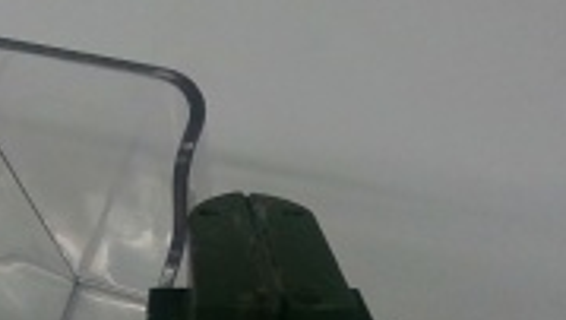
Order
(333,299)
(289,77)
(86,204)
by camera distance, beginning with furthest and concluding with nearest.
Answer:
(289,77) > (86,204) > (333,299)

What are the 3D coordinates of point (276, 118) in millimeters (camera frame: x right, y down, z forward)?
(-3, -13, 219)

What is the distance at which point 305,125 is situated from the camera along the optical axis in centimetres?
21.8

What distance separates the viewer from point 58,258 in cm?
19.1

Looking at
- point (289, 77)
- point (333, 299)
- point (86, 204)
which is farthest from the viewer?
point (289, 77)

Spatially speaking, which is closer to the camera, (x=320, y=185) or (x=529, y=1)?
(x=320, y=185)

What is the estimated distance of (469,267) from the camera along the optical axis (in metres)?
0.20

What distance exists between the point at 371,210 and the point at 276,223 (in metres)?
0.10

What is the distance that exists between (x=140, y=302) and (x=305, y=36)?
0.11 m

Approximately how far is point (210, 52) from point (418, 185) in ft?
0.26

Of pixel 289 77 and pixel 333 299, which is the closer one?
pixel 333 299

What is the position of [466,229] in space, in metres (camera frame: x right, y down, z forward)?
(0.050, 0.020, 0.201)

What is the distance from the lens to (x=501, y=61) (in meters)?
0.23

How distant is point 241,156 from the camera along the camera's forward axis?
21.1 cm

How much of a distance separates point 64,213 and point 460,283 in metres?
0.11

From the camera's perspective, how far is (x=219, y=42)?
0.23m

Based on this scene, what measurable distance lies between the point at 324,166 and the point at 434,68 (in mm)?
52

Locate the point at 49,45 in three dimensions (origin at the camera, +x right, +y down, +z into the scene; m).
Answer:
(-0.080, -0.039, 0.229)

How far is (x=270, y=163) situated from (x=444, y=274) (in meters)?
0.06

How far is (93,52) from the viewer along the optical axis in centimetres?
23.0

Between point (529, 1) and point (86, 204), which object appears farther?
point (529, 1)

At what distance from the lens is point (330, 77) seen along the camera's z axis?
8.97 inches

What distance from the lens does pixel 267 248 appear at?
9.3cm
